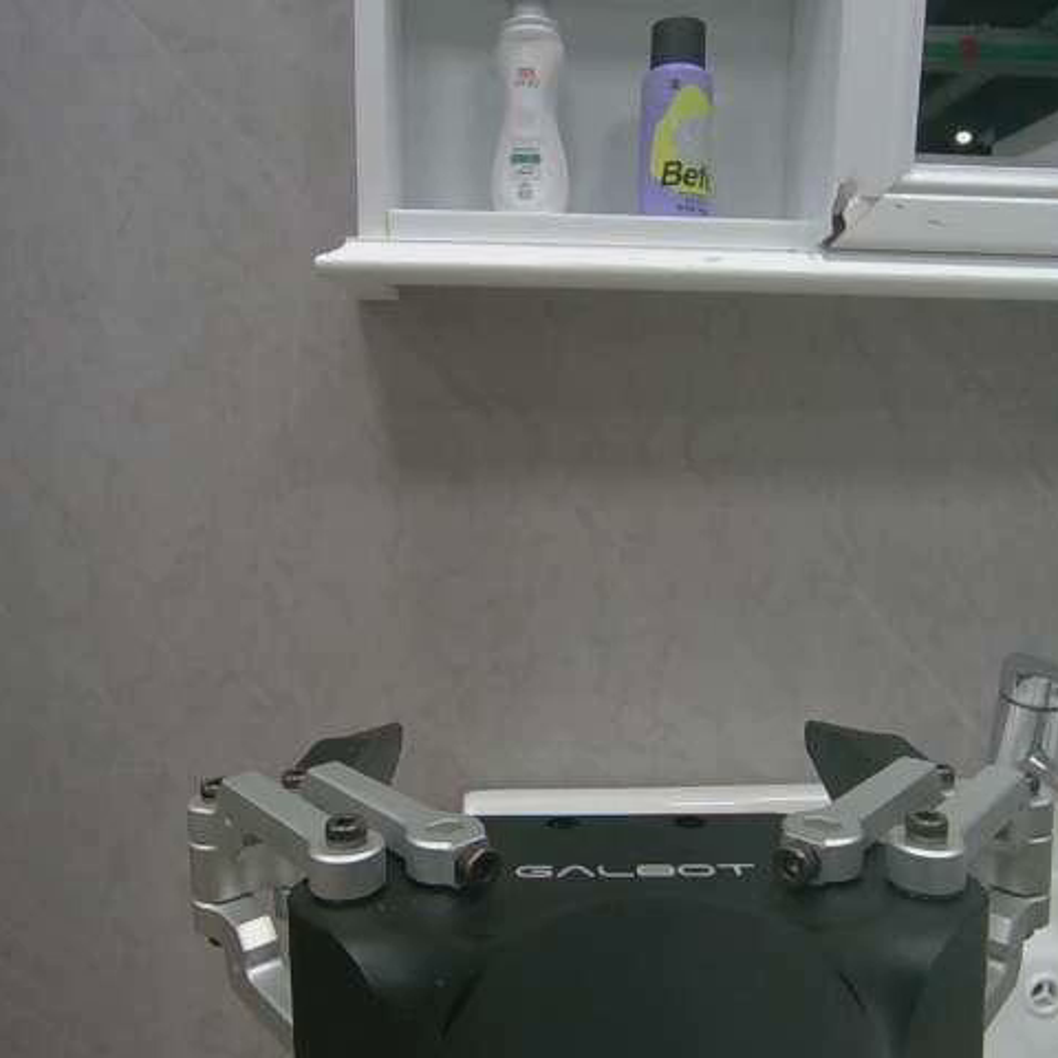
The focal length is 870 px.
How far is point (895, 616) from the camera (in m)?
0.67
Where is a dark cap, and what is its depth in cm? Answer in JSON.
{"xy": [677, 38], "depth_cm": 52.3}
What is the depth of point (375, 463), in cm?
61.8
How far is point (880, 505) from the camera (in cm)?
65.0
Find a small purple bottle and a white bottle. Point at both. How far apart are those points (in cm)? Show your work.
Small purple bottle: at (677, 89), depth ~ 52.1 cm
White bottle: at (530, 159), depth ~ 53.3 cm
Gap in the image plane ~ 9.7 cm
Depth gap = 53.3 - 52.1 = 1.2 cm
Total distance = sqrt(gap in the image plane**2 + depth gap**2) = sqrt(9.7**2 + 1.2**2) = 9.8 cm
